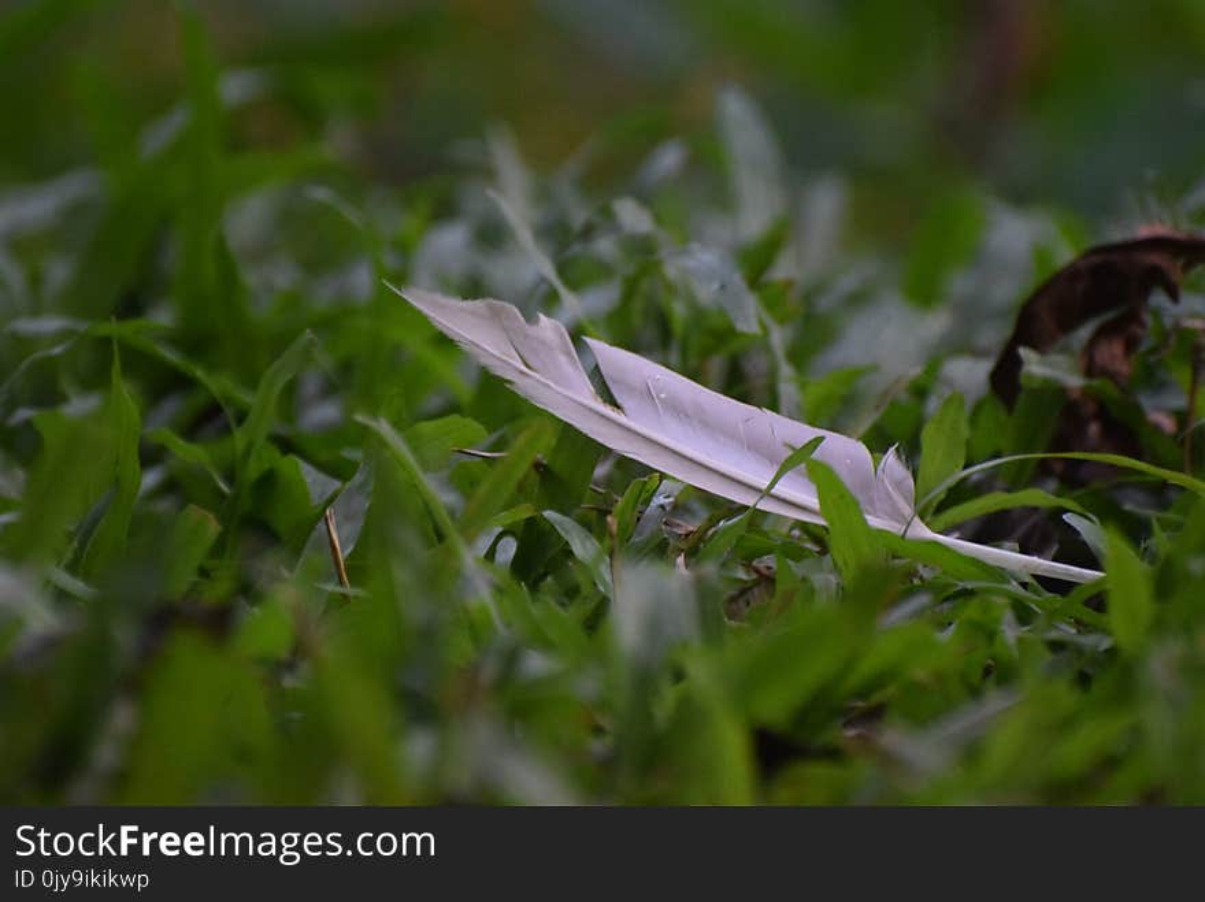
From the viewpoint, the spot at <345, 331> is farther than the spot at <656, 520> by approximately 5.3 in.
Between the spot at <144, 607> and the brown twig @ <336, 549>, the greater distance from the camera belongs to the brown twig @ <336, 549>.
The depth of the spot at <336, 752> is 13.2 in.
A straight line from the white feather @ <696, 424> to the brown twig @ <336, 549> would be 3.0 in long.
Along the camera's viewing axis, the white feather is 17.4 in out.
